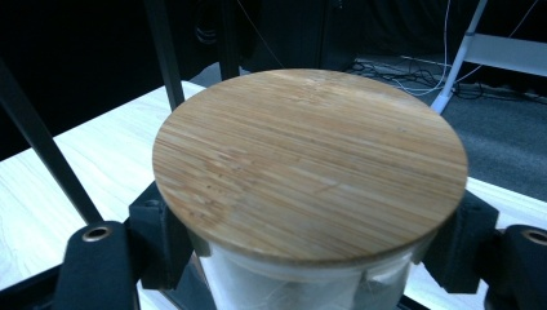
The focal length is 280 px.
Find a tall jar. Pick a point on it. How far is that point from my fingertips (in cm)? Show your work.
Where the fingertips would meet: pixel (295, 171), depth ≈ 11.2 cm
Tall jar: pixel (310, 194), depth ≈ 5.9 cm
Ahead = object depth − fingertip depth = 5.9 − 11.2 = -5.3 cm
Right of the fingertips ≈ -0.1 cm
Down from the fingertips ≈ 0.2 cm
Distance = √(ahead² + right² + down²) = √((-5.3)² + (-0.1)² + 0.2²) = 5.3 cm
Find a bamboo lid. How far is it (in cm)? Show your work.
Location: (310, 165)
Opposite edges: (154, 167), (466, 167)
Size in pixels = 466 − 154 = 312 px
Physical size ≈ 7.3 cm
Depth = focal length × physical size ÷ size in pixels = 280 × 7.3 ÷ 312 = 6.6 cm
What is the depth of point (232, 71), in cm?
156.9
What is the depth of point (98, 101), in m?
1.022
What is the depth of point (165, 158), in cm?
6.9
